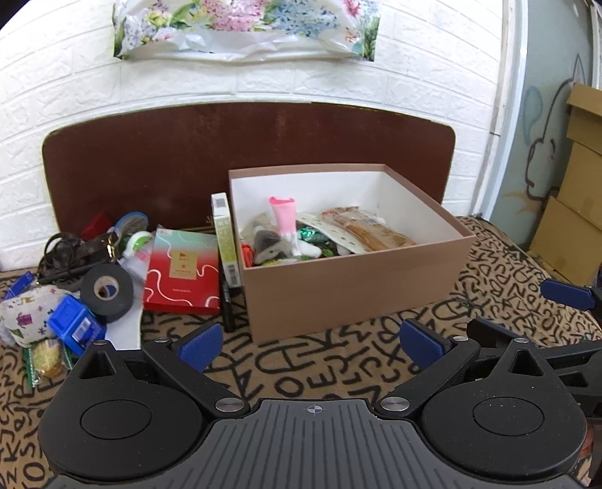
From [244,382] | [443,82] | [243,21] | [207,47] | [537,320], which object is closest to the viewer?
[244,382]

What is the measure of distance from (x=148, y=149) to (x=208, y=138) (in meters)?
0.105

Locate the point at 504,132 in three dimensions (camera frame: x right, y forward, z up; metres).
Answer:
(0.566, 0.626, 0.364)

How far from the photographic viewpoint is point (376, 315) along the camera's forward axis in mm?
362

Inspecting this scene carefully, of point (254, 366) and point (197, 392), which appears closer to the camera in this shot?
point (197, 392)

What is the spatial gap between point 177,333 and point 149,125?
1.063ft

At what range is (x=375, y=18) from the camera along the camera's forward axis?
35.6 cm

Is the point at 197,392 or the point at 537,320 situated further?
the point at 537,320

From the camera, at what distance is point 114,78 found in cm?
30.3

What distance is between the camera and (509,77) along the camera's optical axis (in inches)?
20.97

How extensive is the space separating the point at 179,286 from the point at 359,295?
227mm

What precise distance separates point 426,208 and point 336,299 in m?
0.231

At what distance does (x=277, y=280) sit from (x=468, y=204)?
0.740 meters

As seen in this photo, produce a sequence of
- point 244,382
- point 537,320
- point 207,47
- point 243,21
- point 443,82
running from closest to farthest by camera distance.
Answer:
point 244,382, point 243,21, point 207,47, point 537,320, point 443,82

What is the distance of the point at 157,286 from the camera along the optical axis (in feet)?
1.044

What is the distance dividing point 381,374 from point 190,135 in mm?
443

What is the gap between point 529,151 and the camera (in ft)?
2.361

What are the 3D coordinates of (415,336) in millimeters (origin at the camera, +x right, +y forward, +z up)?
(47, 119, -37)

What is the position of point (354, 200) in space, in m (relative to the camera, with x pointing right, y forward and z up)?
(0.085, 0.548, 0.111)

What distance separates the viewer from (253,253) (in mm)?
406

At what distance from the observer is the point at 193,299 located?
32.9 cm

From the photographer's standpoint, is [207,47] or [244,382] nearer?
[244,382]

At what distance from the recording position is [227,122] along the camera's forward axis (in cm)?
40.5
